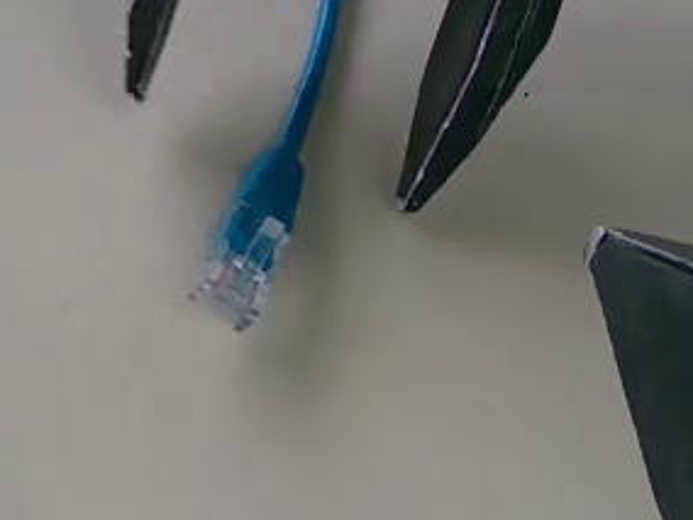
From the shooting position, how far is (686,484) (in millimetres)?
92

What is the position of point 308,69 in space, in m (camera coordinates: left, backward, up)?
(0.008, -0.204, 0.041)

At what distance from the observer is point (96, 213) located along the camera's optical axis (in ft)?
0.554

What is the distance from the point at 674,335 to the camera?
0.306 ft

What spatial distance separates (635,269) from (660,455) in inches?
0.71

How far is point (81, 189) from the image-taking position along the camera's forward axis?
0.563 feet

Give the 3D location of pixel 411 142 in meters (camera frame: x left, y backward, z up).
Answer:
(-0.012, -0.188, 0.023)

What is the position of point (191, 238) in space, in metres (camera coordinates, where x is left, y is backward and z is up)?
(0.028, -0.172, 0.004)

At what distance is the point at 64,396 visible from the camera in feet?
0.481

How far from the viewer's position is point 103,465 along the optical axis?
14.2cm

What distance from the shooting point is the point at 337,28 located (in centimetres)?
21.9

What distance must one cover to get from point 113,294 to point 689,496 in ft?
0.324

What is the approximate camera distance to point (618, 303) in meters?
0.105

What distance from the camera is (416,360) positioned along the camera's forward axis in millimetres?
170

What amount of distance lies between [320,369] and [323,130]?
56 millimetres
